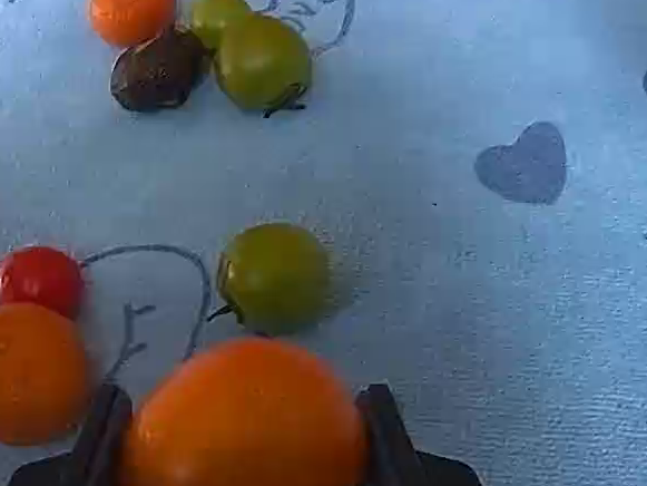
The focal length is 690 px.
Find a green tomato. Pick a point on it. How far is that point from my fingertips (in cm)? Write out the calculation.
Where the fingertips would meet: at (242, 423), depth ≈ 12.9 cm
Green tomato: at (273, 278), depth ≈ 17.7 cm
Forward = object depth − fingertip depth = 17.7 − 12.9 = 4.8 cm
Right of the fingertips ≈ 0.8 cm
Down from the fingertips ≈ -2.5 cm
Straight-line distance = √(forward² + right² + down²) = √(4.8² + 0.8² + (-2.5)²) = 5.5 cm
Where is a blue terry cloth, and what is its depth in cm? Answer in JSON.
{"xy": [523, 416], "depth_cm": 15.7}
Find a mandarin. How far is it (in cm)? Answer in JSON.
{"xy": [22, 375], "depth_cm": 16.7}
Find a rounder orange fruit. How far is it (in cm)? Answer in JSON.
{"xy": [242, 452], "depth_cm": 9.8}
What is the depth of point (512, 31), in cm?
25.1
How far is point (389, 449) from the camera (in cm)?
9.9
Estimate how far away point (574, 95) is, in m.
0.22
